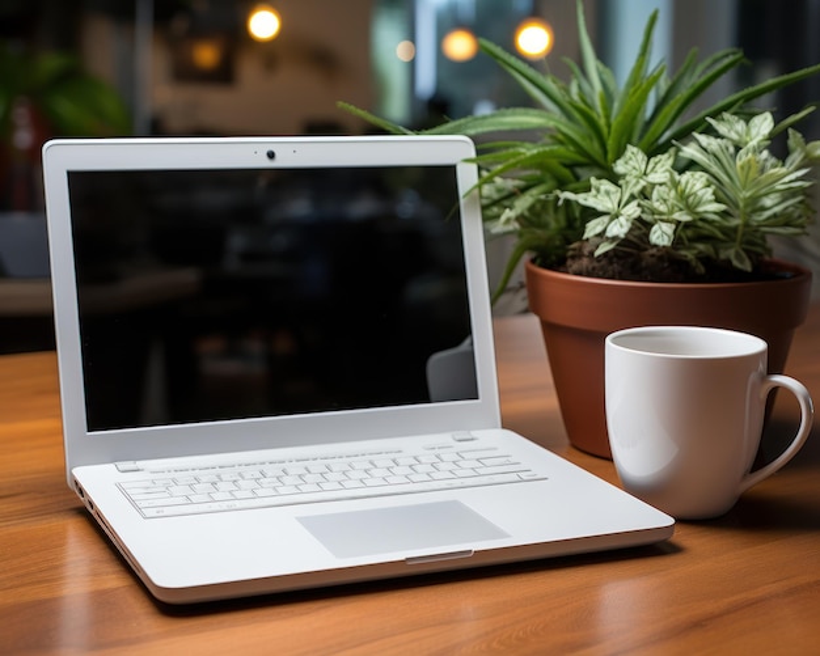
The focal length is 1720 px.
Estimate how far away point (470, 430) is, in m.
1.149
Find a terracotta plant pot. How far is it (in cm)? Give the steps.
Location: (647, 305)
Endpoints: (548, 350), (810, 290)
Span in pixels = √((810 − 548)² + (350 − 290)²) = 269 px
Actual span ≈ 17.3 cm
Distance from the camera = focal length × actual span / span in pixels = 1720 × 17.3 / 269 = 110.6 cm
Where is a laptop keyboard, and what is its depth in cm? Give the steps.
Location: (318, 479)
Endpoints: (126, 495), (535, 472)
Span in pixels = √((535 − 126)² + (495 − 472)²) = 410 px
Actual span ≈ 24.7 cm
Distance from the camera = focal length × actual span / span in pixels = 1720 × 24.7 / 410 = 103.6 cm
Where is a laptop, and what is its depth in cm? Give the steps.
Location: (295, 367)
Endpoints: (43, 168), (662, 540)
Span in pixels = √((662 − 43)² + (540 − 168)²) = 722 px
Actual span ≈ 45.6 cm
Distance from the camera = focal length × actual span / span in pixels = 1720 × 45.6 / 722 = 108.6 cm
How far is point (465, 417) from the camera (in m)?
1.149
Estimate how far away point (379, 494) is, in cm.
101.7
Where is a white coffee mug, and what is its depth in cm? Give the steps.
Location: (692, 415)
Endpoints: (652, 326), (728, 507)
Span in pixels = √((728 − 652)² + (507 − 326)²) = 196 px
Actual span ≈ 11.5 cm
Distance from the camera = focal length × actual span / span in pixels = 1720 × 11.5 / 196 = 100.9 cm
